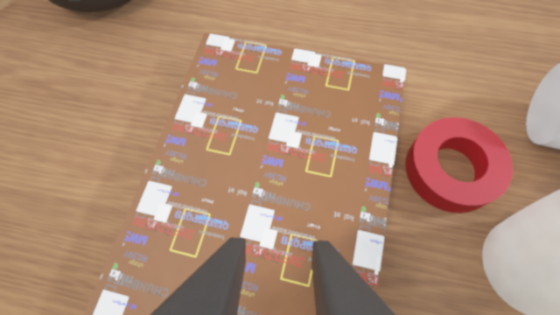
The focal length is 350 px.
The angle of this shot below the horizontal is 66 deg.
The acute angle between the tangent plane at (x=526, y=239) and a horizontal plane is 88 deg.
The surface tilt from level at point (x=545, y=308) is 87 deg.
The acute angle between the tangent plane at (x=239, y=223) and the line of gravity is 90 deg.
